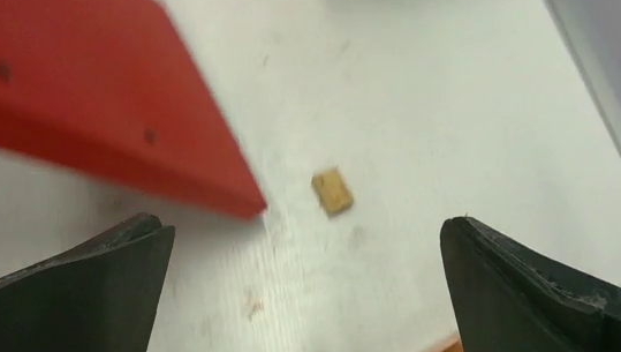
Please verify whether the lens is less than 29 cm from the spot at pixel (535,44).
No
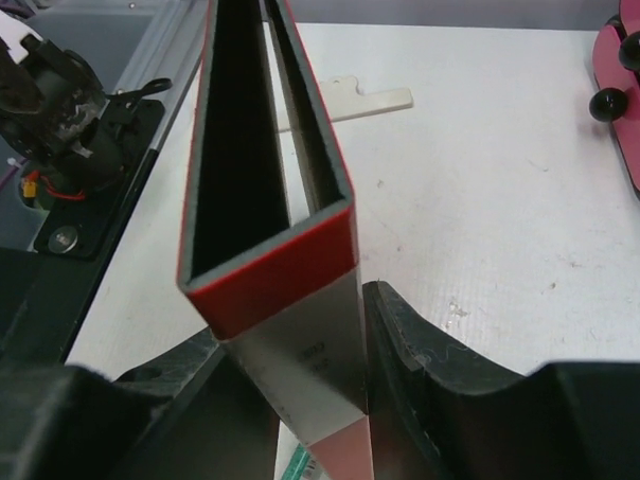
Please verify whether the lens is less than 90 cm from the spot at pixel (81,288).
Yes
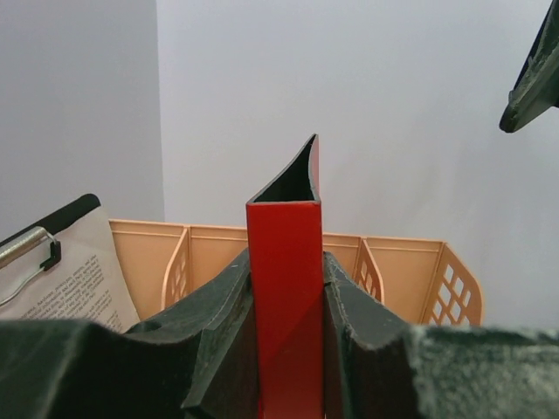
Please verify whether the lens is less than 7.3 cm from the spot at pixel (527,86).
No
